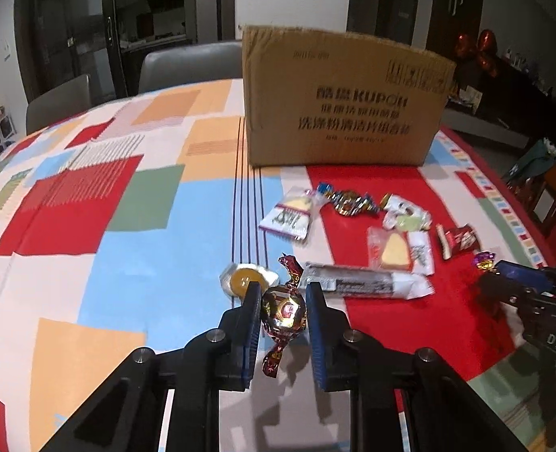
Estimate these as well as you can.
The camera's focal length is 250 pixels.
**Report the point-to-point distance between the point at (x=408, y=139) and the point at (x=409, y=180).
(A) 0.051 metres (B) 0.030 metres**
(A) 0.051 metres

**Quick check: how far is the point at (x=196, y=74) from the point at (x=323, y=99)?
(A) 0.546 metres (B) 0.885 metres**
(A) 0.546 metres

**Please tell me the depth of the point at (x=169, y=306) as seen from the camera.
(A) 0.164 metres (B) 0.869 metres (C) 0.286 metres (D) 0.499 metres**
(A) 0.164 metres

**At what distance from the camera does the point at (x=380, y=26) appear?
(A) 2.296 metres (B) 1.304 metres**
(A) 2.296 metres

**Could you estimate how far the point at (x=196, y=74) is from the camera?
(A) 0.376 metres (B) 0.578 metres**
(B) 0.578 metres

**0.3 metres — is the point at (x=323, y=99) closer than that to the camera?
(A) No (B) Yes**
(B) Yes

**Give an estimate of the distance between the point at (x=269, y=390) and the point at (x=169, y=306).
(A) 0.093 metres (B) 0.140 metres**
(A) 0.093 metres

**Need to know if the point at (x=409, y=180) is further from the camera than the point at (x=269, y=390).
(A) Yes (B) No**
(A) Yes

